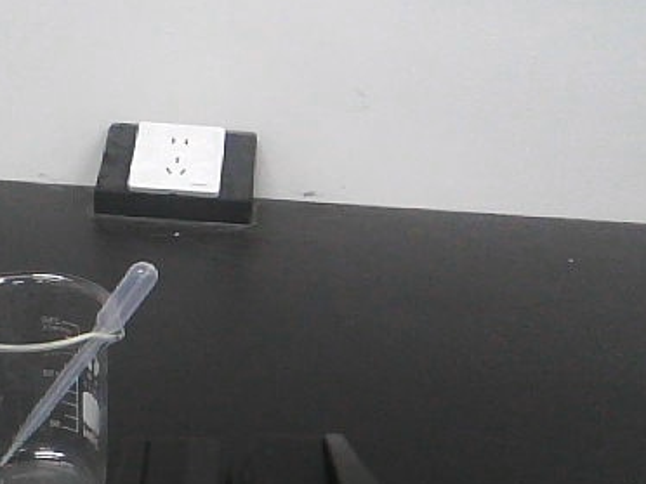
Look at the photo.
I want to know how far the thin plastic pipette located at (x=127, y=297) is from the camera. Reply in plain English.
The camera is 348 mm from the thin plastic pipette located at (x=127, y=297).
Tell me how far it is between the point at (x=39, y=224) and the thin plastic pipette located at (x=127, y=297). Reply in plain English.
Straight line: 429 mm.
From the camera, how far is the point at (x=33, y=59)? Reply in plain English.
Maybe 818 mm.
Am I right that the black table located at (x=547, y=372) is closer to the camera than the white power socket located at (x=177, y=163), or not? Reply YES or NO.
YES.
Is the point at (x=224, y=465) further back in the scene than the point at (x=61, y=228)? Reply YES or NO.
NO.
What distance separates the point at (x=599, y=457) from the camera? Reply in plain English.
480 mm or so.
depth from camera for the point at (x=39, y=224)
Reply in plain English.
Roughly 740 mm.
